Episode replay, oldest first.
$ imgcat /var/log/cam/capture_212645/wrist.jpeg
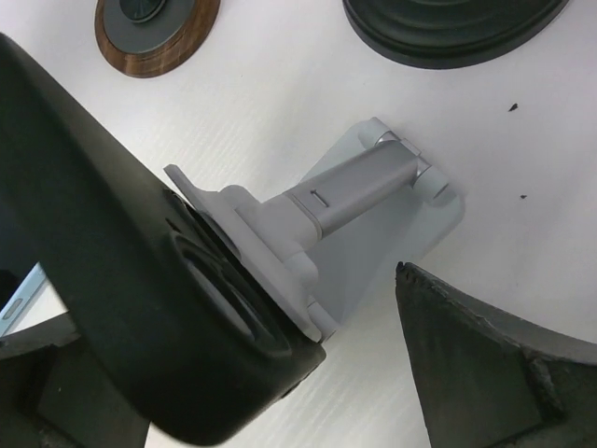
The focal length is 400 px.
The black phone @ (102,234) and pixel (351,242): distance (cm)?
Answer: 16.0
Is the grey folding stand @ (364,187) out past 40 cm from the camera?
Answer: No
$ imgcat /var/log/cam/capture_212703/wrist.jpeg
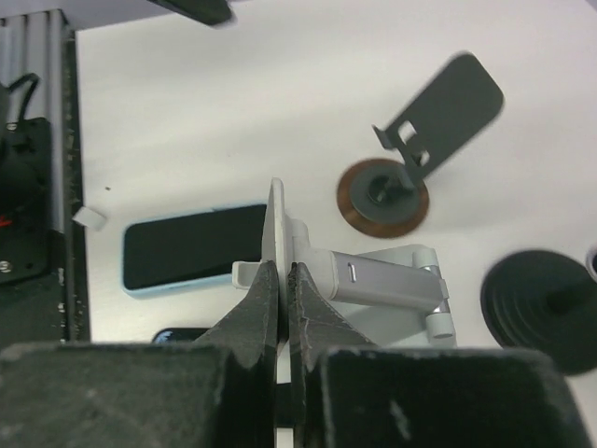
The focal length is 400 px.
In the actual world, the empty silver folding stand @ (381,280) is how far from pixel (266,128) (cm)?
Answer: 32.0
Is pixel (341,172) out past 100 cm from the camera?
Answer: No
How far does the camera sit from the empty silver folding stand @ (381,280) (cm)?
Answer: 17.5
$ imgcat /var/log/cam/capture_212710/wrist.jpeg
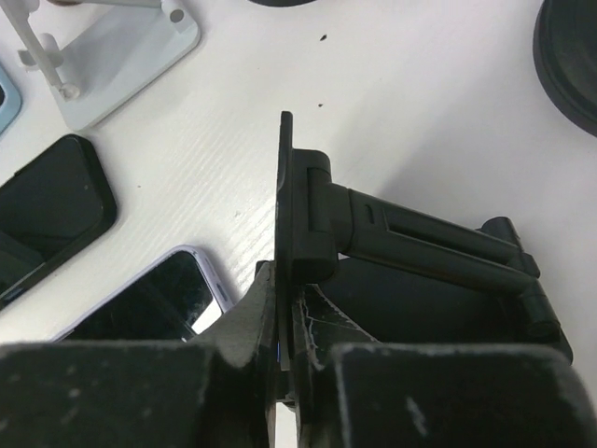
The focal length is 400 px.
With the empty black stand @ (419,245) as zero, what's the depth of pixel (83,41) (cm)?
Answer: 14.8
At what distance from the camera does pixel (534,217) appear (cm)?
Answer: 18.9
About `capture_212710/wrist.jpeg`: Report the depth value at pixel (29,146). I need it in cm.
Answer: 29.1
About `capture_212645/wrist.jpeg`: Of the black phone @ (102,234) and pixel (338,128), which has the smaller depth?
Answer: black phone @ (102,234)
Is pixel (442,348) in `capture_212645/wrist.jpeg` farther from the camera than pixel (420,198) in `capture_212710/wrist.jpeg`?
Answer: No
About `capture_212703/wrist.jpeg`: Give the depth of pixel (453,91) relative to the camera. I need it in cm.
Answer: 31.8
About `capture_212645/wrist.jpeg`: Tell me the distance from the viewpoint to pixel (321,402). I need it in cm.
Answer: 19.4
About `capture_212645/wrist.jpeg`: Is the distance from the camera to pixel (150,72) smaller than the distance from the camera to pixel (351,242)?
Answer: No
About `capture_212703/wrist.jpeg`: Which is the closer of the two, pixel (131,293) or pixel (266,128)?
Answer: pixel (131,293)
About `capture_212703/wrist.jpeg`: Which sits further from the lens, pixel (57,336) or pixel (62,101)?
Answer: pixel (62,101)
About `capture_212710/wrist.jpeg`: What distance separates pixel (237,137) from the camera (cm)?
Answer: 24.1
